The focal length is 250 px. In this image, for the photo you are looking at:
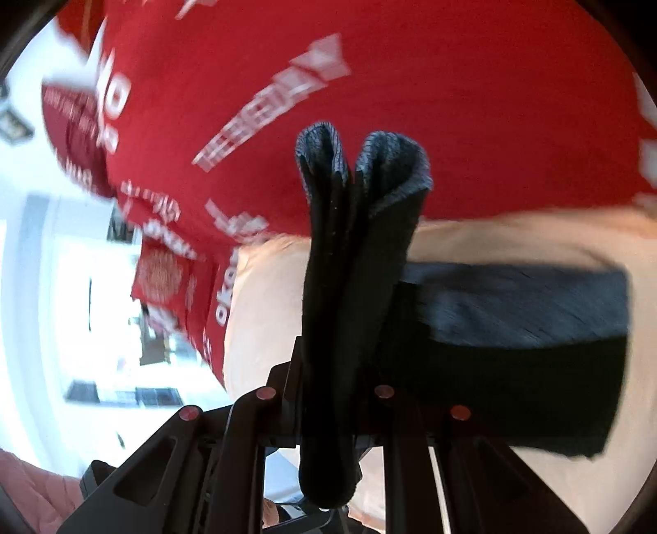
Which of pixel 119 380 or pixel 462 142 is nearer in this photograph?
pixel 462 142

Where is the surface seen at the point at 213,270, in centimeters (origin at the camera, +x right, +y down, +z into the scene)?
(-48.0, -2.3, 101.9)

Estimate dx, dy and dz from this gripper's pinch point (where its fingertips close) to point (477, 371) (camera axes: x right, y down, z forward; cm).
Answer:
(14.2, 5.3, 7.0)

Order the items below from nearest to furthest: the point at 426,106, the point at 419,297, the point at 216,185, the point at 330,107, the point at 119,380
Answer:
the point at 426,106 < the point at 330,107 < the point at 419,297 < the point at 216,185 < the point at 119,380

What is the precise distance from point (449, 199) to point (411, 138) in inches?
2.94

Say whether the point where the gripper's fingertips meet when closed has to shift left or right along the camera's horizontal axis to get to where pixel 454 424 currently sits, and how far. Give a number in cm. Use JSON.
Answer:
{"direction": "right", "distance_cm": 4.0}

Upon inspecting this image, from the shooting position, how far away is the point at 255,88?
195 mm

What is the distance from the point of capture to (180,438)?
0.192ft

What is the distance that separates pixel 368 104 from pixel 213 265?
1020 millimetres

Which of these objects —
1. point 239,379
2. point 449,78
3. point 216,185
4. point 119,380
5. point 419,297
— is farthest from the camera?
point 119,380

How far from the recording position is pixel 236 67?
0.566ft

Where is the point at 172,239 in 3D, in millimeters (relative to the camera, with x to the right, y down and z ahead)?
(-760, -181, 1089)

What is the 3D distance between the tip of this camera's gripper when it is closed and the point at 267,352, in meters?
0.447

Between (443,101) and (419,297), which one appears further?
(419,297)

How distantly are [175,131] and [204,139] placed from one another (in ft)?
0.205

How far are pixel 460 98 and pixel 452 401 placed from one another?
25.7 centimetres

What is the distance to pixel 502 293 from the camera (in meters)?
0.208

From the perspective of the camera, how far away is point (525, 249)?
0.206m

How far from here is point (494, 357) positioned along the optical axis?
0.192 m

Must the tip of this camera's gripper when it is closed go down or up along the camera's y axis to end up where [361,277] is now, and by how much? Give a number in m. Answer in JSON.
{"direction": "up", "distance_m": 0.036}

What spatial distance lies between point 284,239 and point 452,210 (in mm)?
399

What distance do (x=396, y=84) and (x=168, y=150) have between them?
1.315 feet

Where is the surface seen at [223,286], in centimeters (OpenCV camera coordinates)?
(-36.5, 3.7, 85.6)

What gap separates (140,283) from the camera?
1.270 meters

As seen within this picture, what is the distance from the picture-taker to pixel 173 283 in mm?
1363

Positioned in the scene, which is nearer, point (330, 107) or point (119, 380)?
point (330, 107)

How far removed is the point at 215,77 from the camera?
0.620 feet
